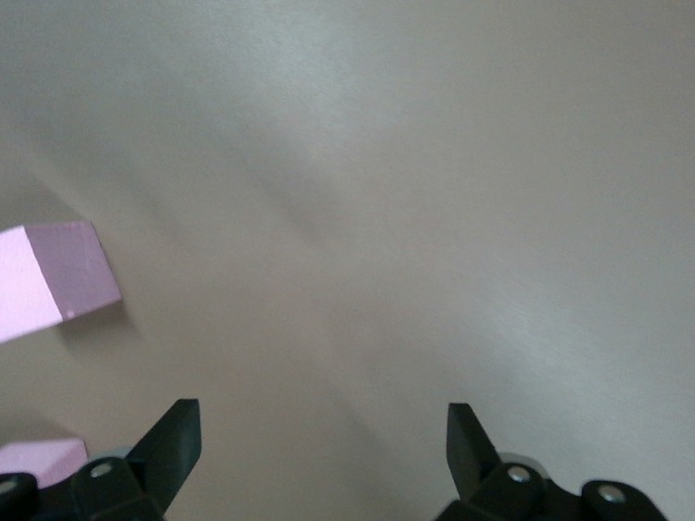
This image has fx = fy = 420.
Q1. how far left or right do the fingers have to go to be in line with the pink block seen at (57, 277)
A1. left 0.172 m

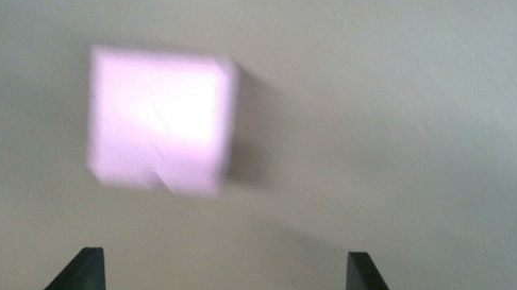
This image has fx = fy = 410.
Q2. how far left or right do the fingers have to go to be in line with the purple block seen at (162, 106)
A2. left 0.032 m

